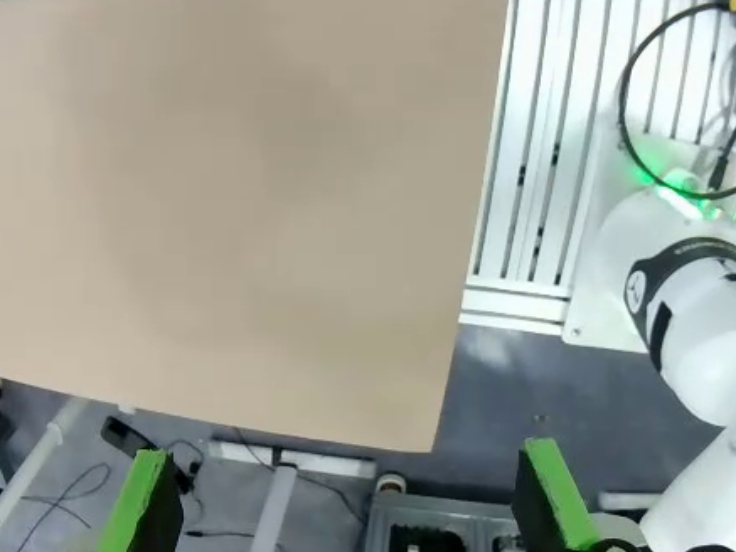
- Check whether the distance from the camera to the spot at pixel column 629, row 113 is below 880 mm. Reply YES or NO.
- YES
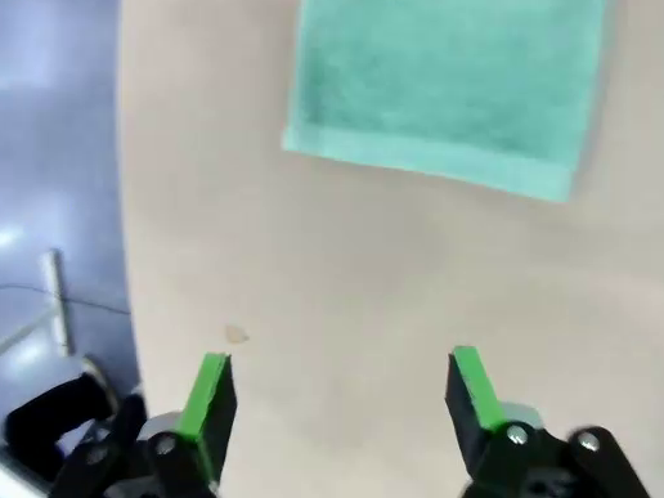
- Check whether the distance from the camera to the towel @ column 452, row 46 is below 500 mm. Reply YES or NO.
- YES
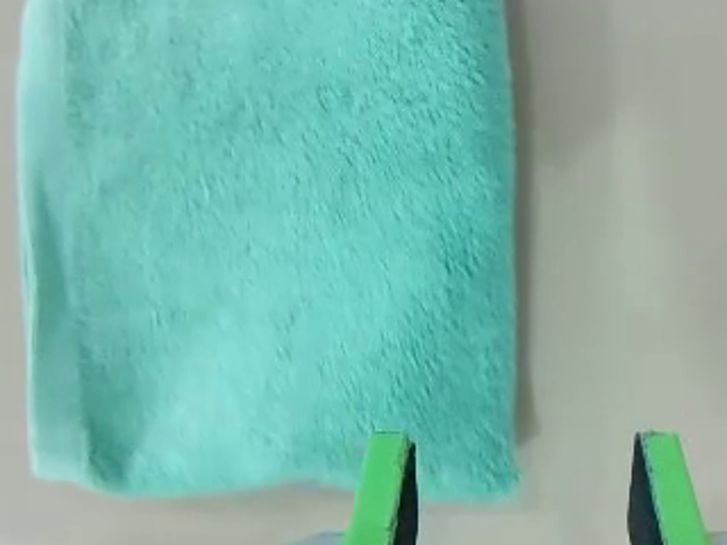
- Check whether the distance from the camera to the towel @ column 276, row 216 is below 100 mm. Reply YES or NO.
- NO
